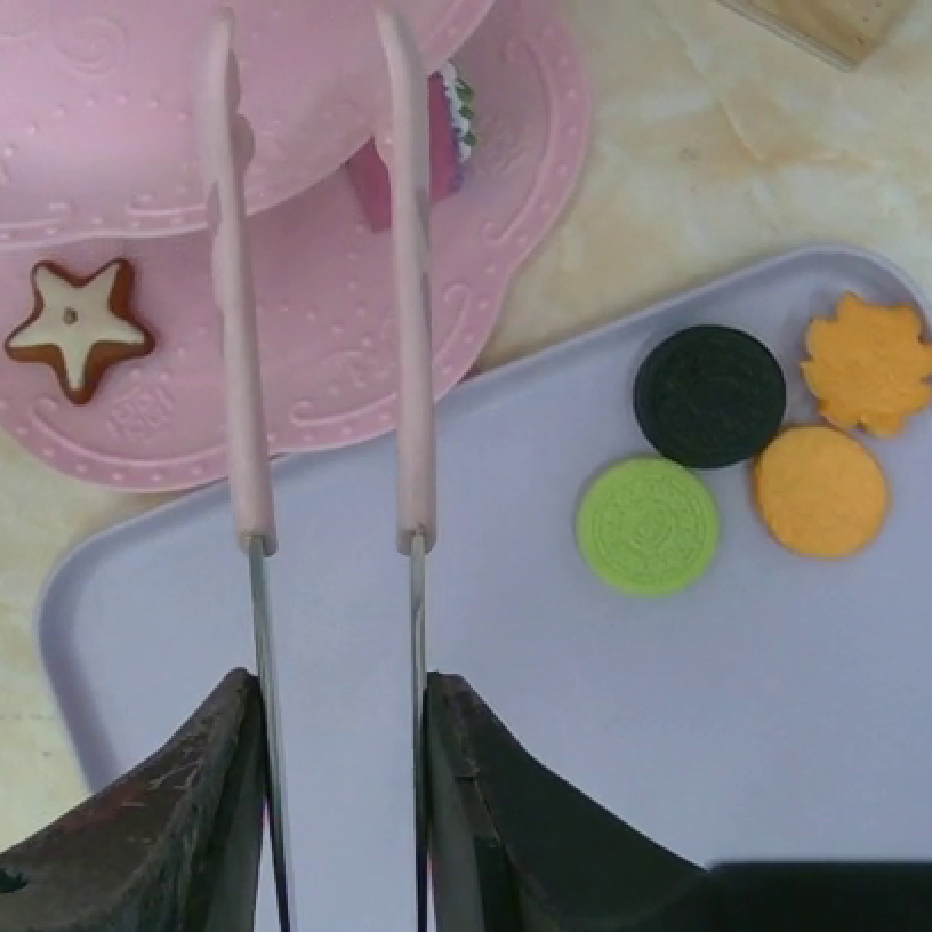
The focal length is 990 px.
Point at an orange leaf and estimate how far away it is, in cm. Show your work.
Location: (871, 362)
Endpoints: (858, 428), (882, 305)
Size in the image = sqrt((882 - 858)^2 + (428 - 305)^2) = 125 px
Real size ≈ 4.0 cm
Depth = focal length * real size / size in the image = 990 * 4.0 / 125 = 31.7 cm
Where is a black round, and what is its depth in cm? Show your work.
Location: (709, 396)
Endpoints: (633, 397), (786, 397)
Size in the image = 786 - 633 = 153 px
Real size ≈ 4.7 cm
Depth = focal length * real size / size in the image = 990 * 4.7 / 153 = 30.4 cm
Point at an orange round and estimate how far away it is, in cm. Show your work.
Location: (818, 492)
Endpoints: (754, 492), (889, 492)
Size in the image = 889 - 754 = 135 px
Real size ≈ 4.3 cm
Depth = focal length * real size / size in the image = 990 * 4.3 / 135 = 31.5 cm
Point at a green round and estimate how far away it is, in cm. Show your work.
Location: (647, 526)
Endpoints: (576, 526), (720, 526)
Size in the image = 720 - 576 = 144 px
Real size ≈ 4.5 cm
Depth = focal length * real size / size in the image = 990 * 4.5 / 144 = 30.9 cm
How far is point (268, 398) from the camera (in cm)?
32.5
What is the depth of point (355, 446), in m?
0.328
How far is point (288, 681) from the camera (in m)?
0.325
